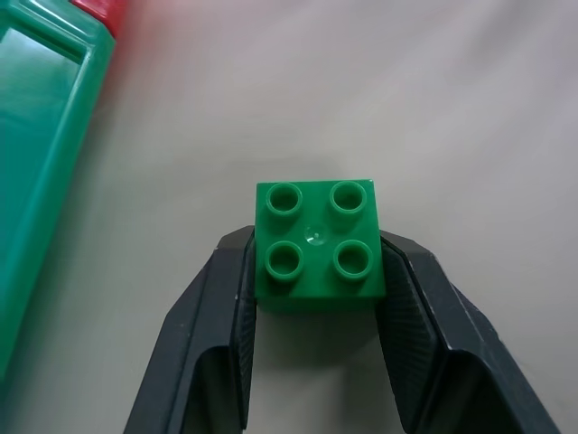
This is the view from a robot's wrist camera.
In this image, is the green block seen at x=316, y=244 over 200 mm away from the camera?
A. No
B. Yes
A. No
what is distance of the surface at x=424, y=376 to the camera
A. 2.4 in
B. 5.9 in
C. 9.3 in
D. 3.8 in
A. 2.4 in
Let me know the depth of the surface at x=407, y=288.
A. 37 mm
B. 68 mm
B. 68 mm
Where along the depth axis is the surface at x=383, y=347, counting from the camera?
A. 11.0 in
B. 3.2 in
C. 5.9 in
B. 3.2 in
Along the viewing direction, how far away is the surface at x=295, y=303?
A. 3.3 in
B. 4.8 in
A. 3.3 in
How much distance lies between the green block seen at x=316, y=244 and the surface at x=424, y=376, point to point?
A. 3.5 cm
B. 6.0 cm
A. 3.5 cm
